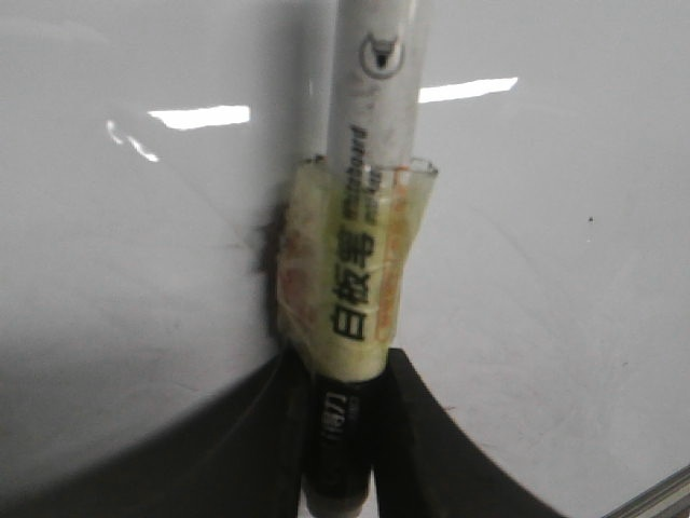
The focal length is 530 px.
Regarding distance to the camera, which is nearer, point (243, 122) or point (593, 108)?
point (243, 122)

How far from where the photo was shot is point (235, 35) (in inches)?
3.85

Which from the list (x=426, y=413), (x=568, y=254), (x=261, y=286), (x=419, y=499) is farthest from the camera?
(x=568, y=254)

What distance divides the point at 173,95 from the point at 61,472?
7.6 cm

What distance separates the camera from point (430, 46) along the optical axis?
11.8 centimetres

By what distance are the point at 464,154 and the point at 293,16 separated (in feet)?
0.18

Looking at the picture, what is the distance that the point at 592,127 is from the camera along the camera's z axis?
0.481ft

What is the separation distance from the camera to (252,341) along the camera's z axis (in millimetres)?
115

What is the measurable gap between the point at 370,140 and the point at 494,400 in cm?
11.5

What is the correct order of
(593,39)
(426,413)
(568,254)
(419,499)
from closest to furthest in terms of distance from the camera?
(419,499) < (426,413) < (593,39) < (568,254)

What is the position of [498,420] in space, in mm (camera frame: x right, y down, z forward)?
(49, 58, 170)

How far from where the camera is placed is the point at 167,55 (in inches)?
3.71

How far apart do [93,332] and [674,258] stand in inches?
7.00

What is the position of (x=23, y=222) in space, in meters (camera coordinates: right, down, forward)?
(-0.055, -0.003, 0.091)

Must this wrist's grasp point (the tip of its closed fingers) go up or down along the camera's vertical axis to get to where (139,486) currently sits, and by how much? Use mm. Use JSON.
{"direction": "down", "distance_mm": 19}

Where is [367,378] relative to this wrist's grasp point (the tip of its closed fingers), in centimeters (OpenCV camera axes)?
(0.4, -0.8, -2.2)

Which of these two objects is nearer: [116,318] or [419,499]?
[419,499]

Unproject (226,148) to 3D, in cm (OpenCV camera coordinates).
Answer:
(-2.3, -1.7, 10.3)

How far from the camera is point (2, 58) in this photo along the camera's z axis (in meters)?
0.08

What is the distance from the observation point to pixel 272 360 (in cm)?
11.8

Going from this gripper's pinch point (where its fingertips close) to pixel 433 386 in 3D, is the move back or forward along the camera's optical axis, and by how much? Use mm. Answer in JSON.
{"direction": "forward", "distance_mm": 37}

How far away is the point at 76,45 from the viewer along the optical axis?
0.289 ft

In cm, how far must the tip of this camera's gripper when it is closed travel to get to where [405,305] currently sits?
3.2

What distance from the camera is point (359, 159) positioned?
0.270ft

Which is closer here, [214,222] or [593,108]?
[214,222]

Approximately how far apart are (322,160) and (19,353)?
0.06 metres

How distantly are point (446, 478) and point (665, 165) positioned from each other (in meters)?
0.14
